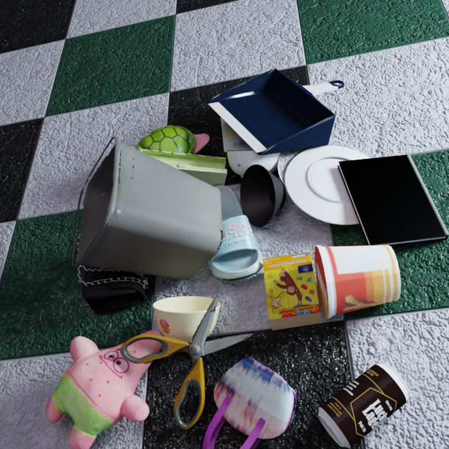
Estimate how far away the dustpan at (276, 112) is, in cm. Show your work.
Opposite edges: (208, 102), (333, 124)
Physical size: about 27.3 cm
Size in the image = sqrt((333 - 208)^2 + (124 - 102)^2) = 127 px
Focal length: about 570 px
Depth = focal length * physical size / size in the image = 570 * 27.3 / 127 = 122.5 cm
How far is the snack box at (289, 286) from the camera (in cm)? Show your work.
Opposite edges: (286, 255), (296, 326)
Physical size: about 13.0 cm
Size in the image = sqrt((296 - 286)^2 + (326 - 255)^2) = 72 px
Depth = focal length * physical size / size in the image = 570 * 13.0 / 72 = 102.9 cm
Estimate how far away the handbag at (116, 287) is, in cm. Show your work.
Opposite edges: (77, 275), (148, 285)
Physical size: about 13.9 cm
Size in the image = sqrt((148 - 77)^2 + (285 - 275)^2) = 72 px
Depth = focal length * physical size / size in the image = 570 * 13.9 / 72 = 110.0 cm
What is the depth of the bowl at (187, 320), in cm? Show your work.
Opposite edges: (152, 306), (220, 306)
Physical size: about 12.0 cm
Size in the image = 220 - 152 = 68 px
Depth = focal length * physical size / size in the image = 570 * 12.0 / 68 = 100.6 cm
